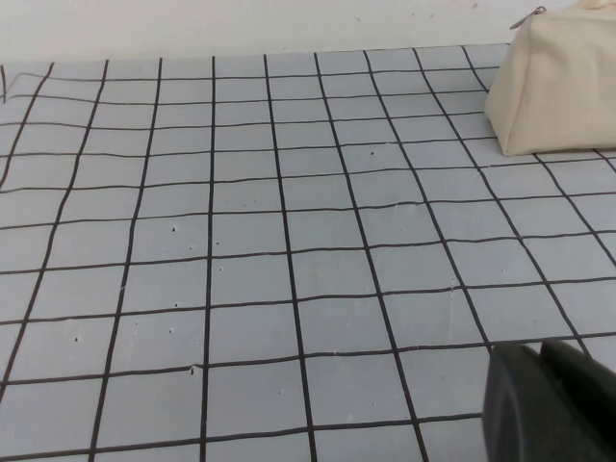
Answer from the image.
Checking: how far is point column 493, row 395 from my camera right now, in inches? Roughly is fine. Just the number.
4
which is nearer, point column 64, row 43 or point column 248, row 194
point column 248, row 194
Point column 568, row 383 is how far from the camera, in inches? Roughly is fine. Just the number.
4
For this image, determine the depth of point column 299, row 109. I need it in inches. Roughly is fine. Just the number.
19
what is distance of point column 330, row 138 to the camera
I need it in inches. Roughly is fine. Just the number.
18
